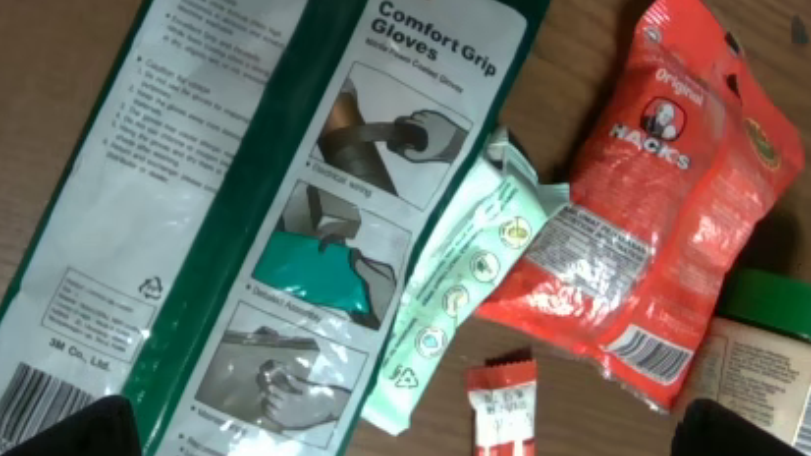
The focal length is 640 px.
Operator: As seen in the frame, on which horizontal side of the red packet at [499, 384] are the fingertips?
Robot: left
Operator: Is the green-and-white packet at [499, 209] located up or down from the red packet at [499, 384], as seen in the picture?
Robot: up
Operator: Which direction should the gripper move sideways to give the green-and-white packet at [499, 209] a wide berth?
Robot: left
